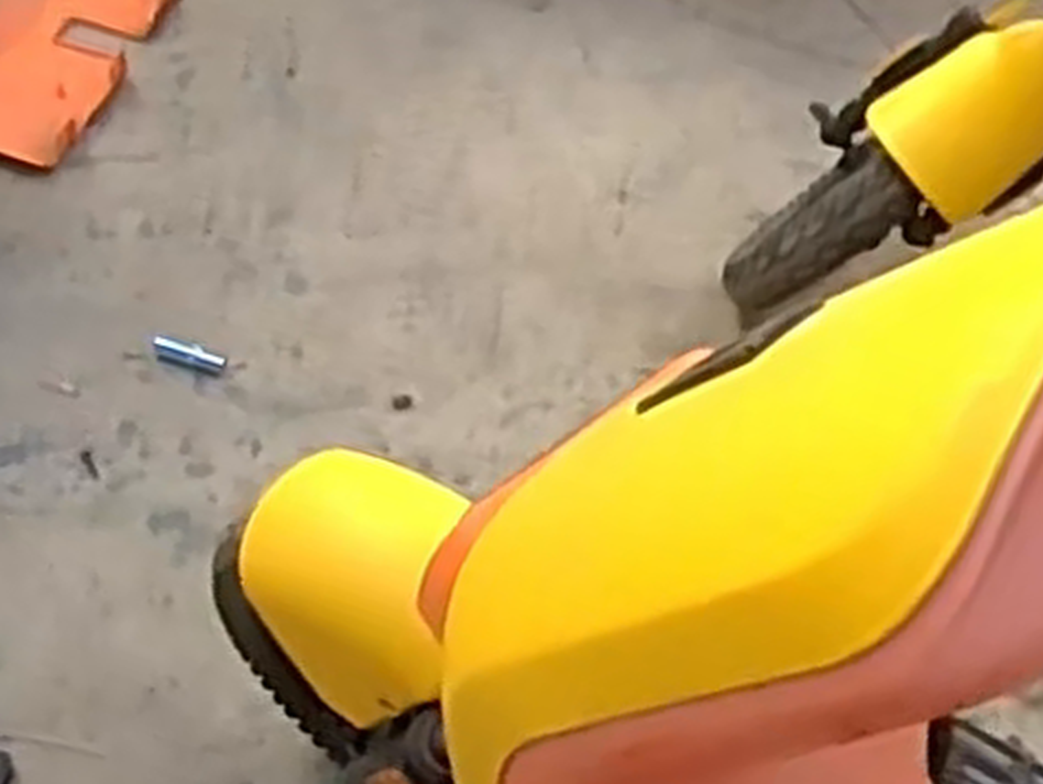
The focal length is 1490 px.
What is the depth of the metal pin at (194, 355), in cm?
151.0
